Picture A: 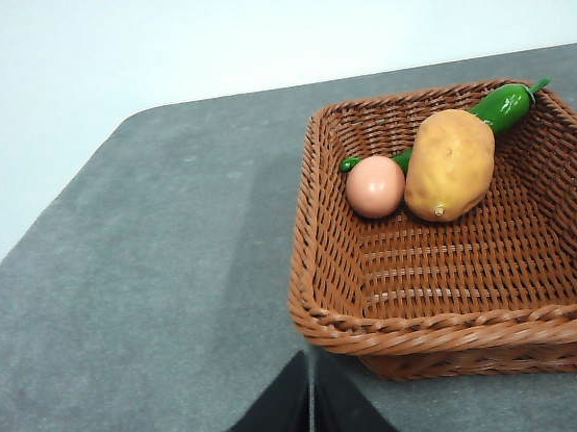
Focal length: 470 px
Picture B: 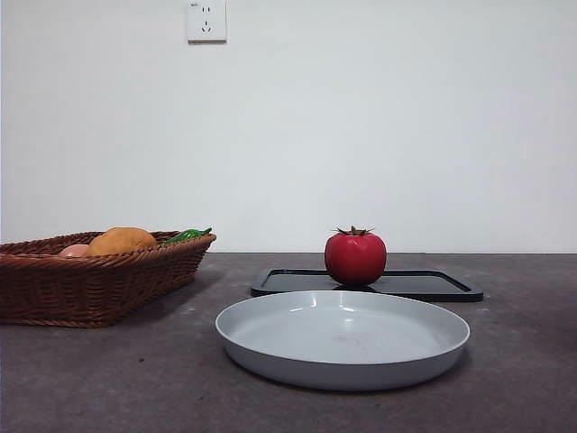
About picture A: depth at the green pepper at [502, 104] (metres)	0.373
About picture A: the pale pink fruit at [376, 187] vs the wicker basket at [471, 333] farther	pale pink fruit
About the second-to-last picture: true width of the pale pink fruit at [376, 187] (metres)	0.042
